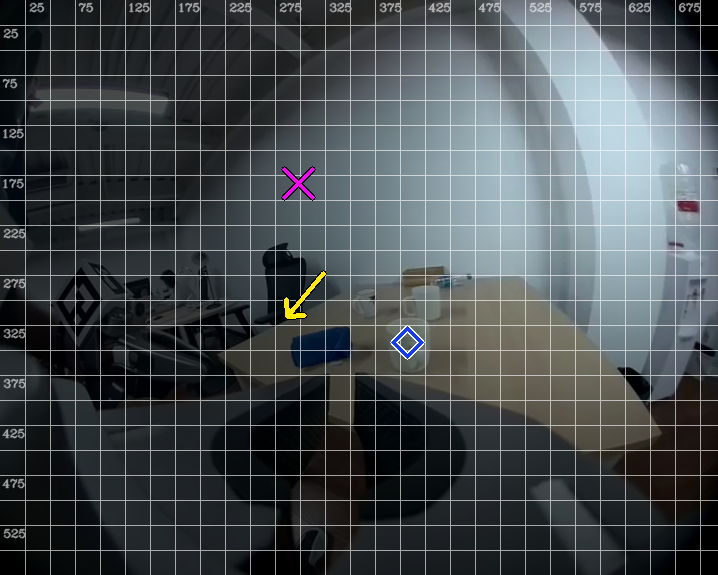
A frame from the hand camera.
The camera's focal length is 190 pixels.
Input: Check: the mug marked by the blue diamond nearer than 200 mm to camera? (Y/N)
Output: N
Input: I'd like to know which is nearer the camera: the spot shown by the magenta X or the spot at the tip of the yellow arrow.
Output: spot at the tip of the yellow arrow
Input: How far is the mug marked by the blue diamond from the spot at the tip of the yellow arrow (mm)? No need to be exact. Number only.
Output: 906
